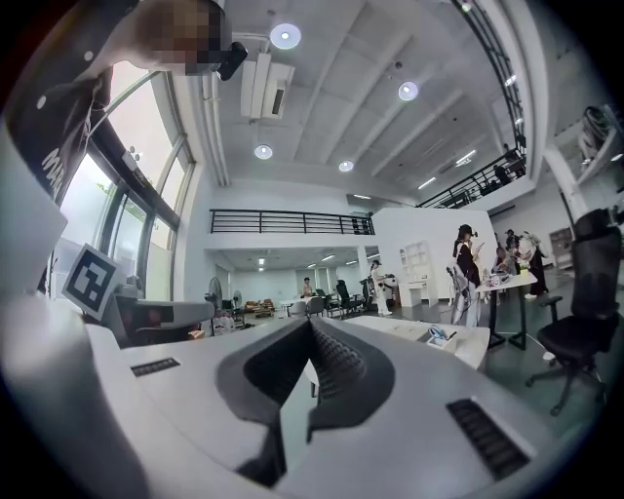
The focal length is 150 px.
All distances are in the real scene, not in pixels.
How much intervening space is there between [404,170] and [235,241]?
7807 millimetres

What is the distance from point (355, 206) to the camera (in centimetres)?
778.2

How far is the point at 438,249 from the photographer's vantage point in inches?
134.80

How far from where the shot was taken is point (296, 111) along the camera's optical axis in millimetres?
3505

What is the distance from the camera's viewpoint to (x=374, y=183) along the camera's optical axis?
6.791 metres

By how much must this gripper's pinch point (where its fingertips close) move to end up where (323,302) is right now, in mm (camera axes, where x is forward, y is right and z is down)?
(3506, 255, 1396)

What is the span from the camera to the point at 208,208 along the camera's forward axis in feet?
12.634

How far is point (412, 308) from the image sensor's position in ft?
11.393

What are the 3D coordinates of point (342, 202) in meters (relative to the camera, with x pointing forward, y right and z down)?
(5.968, 1.224, -1.834)

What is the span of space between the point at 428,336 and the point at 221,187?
5961mm

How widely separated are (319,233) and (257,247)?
2.060 metres

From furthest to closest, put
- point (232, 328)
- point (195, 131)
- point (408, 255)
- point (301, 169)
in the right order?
point (301, 169) → point (408, 255) → point (232, 328) → point (195, 131)

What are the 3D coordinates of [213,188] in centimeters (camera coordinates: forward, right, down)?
(414.8, -332.3, -190.1)

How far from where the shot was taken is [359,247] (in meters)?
5.363

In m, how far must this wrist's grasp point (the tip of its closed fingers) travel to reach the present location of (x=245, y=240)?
4.488

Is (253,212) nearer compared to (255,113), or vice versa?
(255,113)

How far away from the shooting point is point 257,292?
22.425 feet

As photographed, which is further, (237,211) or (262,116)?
(237,211)

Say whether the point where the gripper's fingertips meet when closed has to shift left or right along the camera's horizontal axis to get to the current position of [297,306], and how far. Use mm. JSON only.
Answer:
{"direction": "left", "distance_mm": 358}

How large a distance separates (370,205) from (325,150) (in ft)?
13.514

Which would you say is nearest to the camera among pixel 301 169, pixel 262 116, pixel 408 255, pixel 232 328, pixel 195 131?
pixel 195 131

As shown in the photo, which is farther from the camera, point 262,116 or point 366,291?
point 366,291

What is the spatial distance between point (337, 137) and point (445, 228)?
4540 mm

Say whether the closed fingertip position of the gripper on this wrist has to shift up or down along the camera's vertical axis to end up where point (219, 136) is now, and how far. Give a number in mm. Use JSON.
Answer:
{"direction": "up", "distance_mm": 2815}

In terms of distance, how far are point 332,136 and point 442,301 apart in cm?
638.4

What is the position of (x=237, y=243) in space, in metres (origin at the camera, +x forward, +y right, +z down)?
(4.011, -2.214, -0.081)

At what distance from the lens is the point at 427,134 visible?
3935 millimetres
